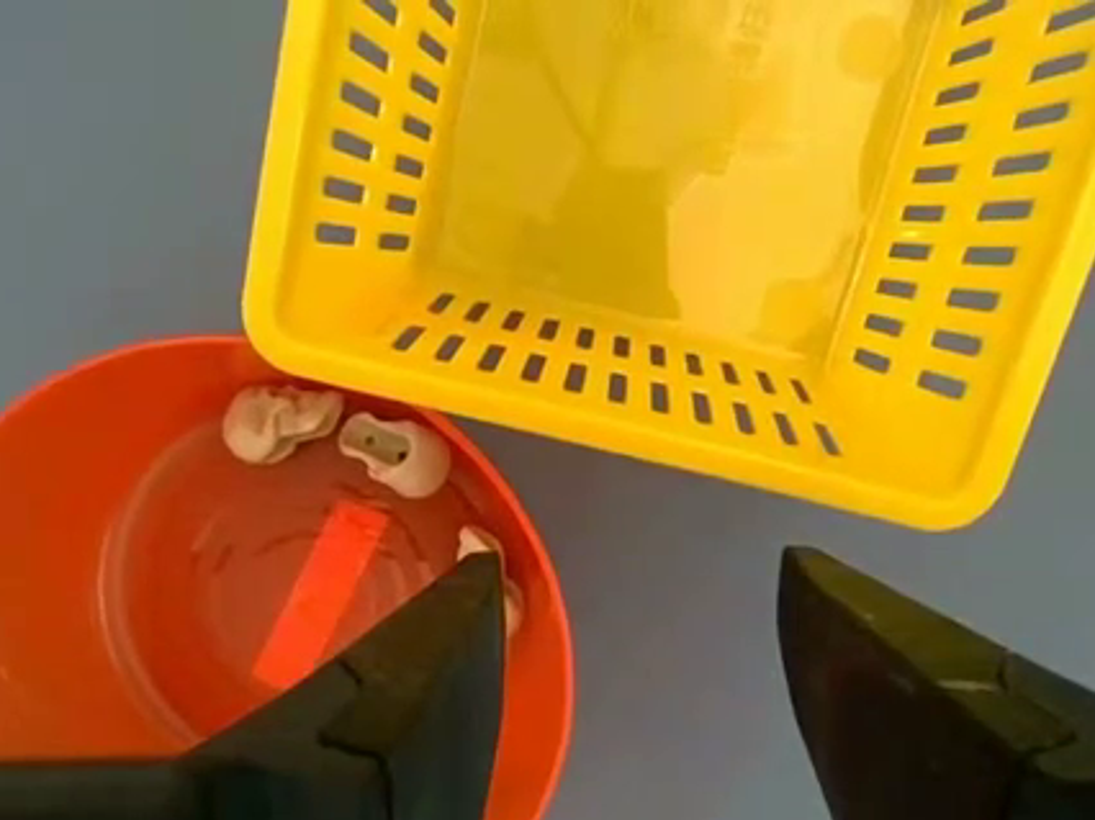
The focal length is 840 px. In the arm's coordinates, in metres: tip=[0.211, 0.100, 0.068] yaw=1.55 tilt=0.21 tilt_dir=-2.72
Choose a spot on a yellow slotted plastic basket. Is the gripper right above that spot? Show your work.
Yellow slotted plastic basket: pixel (870, 425)
Spot straight below the gripper: (636, 494)
Gap right in the image ≈ 0.040 m
Gap up in the image ≈ 0.019 m
Image right, in the arm's axes = (cos(yaw), sin(yaw)) = (cos(1.55), sin(1.55)) = (0.021, 1.000)
Image up, in the arm's axes = (-sin(yaw), cos(yaw)) = (-1.000, 0.021)
Move = gap right * image right + gap up * image up = 0.040 * (0.021, 1.000) + 0.019 * (-1.000, 0.021) = (-0.018, 0.040) m
Target = tip + move = (0.211, 0.100) + (-0.018, 0.040) = (0.193, 0.140) m
Distance to move = sqrt((-0.018)^2 + 0.040^2) = 0.044 m
Lined up (within 0.02 m)? 0.044 >= 0.02, so no
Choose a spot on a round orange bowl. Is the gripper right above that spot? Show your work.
Round orange bowl: pixel (8, 551)
Spot straight below the gripper: (636, 494)
Gap right in the image ≈ -0.119 m
Gap up in the image ≈ -0.006 m
Image right, in the arm's axes = (cos(yaw), sin(yaw)) = (cos(1.55), sin(1.55)) = (0.021, 1.000)
Image up, in the arm's axes = (-sin(yaw), cos(yaw)) = (-1.000, 0.021)
Move = gap right * image right + gap up * image up = -0.119 * (0.021, 1.000) + (-0.006) * (-1.000, 0.021) = (0.004, -0.119) m
Target = tip + move = (0.211, 0.100) + (0.004, -0.119) = (0.215, -0.019) m
Distance to move = sqrt(0.004^2 + (-0.119)^2) = 0.119 m
Lined up (within 0.02 m)? 0.119 >= 0.02, so no
